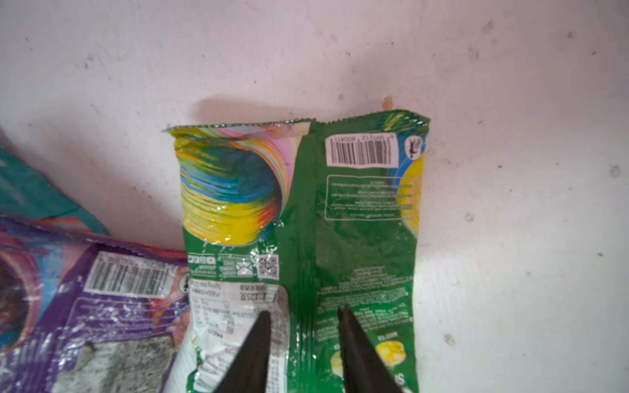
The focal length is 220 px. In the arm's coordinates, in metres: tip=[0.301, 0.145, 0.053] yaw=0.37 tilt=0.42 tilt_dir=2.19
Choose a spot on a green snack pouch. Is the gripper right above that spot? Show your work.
Green snack pouch: pixel (300, 195)
Where the gripper would land: (299, 321)
Error right in the picture ≈ -0.001 m
Error up in the picture ≈ 0.051 m
Picture right, in the arm's axes = (cos(yaw), sin(yaw)) = (cos(0.37), sin(0.37)) = (0.932, 0.362)
Picture up, in the arm's axes = (-sin(yaw), cos(yaw)) = (-0.362, 0.932)
Move = error right * picture right + error up * picture up = -0.001 * (0.932, 0.362) + 0.051 * (-0.362, 0.932) = (-0.019, 0.047) m
Goal = tip + move = (0.301, 0.145) + (-0.019, 0.047) = (0.282, 0.192) m
Distance to move = sqrt((-0.019)^2 + 0.047^2) = 0.051 m
Lined up (within 0.02 m)? 0.051 >= 0.02, so no
